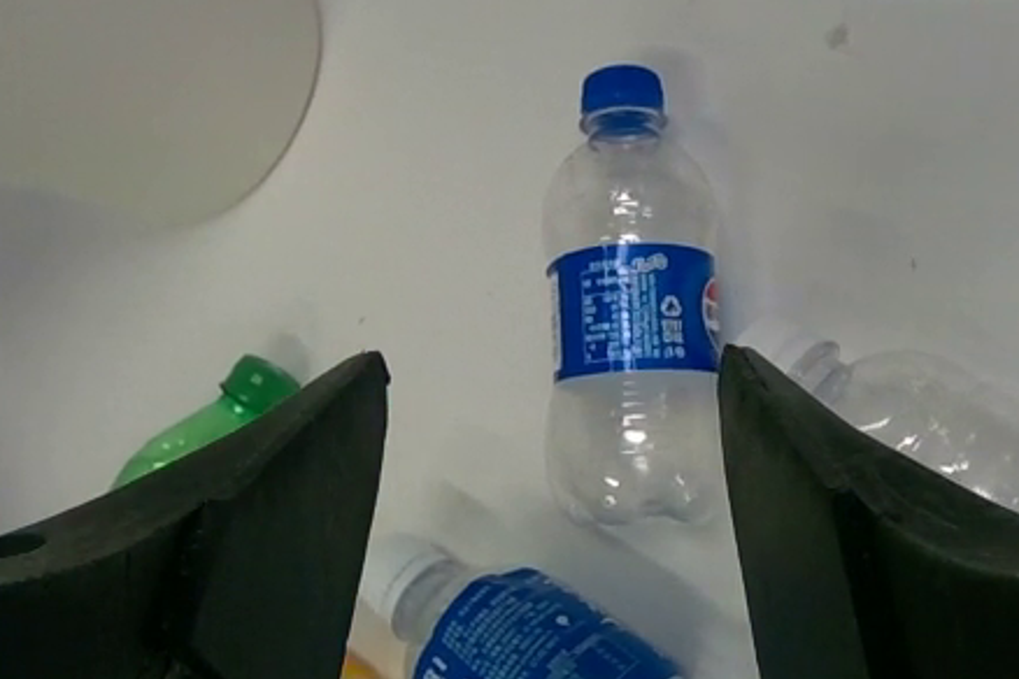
Going left to right through the image, is the green bottle seen at x=257, y=384 the first of the green bottle seen at x=257, y=384 and the blue-capped bottle seen at x=629, y=210 you would count?
Answer:
Yes
After a 90-degree clockwise rotation of the image, is the green bottle seen at x=257, y=384 positioned above or below the blue-capped bottle seen at x=629, y=210?
Answer:
Above
Of the two ends of the x-interval covering the white cap seen at x=401, y=559 and the blue cap seen at x=622, y=84, which, left or right, is set by the blue cap seen at x=622, y=84?
Answer:
Right
